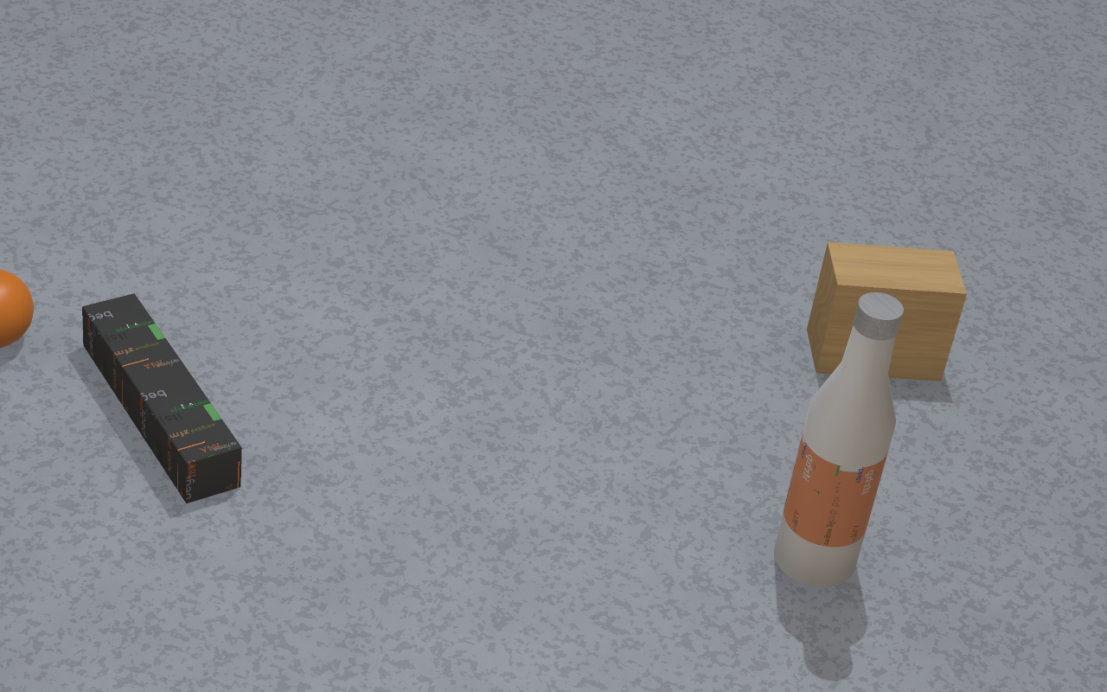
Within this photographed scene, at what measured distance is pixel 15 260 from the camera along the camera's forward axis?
170.5 cm

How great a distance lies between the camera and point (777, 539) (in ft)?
5.020

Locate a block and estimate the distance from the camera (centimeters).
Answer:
[898,277], 167.1 centimeters

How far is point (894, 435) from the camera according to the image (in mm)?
1658

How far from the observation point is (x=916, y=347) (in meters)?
1.696

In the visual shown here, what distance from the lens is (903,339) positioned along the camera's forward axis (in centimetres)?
169.0

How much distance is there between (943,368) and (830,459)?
0.301 metres

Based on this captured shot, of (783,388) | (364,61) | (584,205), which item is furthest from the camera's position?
(364,61)

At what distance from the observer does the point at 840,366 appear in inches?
56.30

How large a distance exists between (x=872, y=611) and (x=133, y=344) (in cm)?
57.5

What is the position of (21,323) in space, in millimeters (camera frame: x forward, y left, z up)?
(1596, 400, 17)

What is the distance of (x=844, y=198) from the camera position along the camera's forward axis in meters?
1.913

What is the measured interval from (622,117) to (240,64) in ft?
1.176

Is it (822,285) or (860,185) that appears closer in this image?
(822,285)

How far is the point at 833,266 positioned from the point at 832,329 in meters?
0.050

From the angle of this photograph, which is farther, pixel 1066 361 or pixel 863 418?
pixel 1066 361

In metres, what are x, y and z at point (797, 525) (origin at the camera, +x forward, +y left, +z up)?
(1.492, -0.172, -0.126)

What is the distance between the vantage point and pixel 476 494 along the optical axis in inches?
61.04
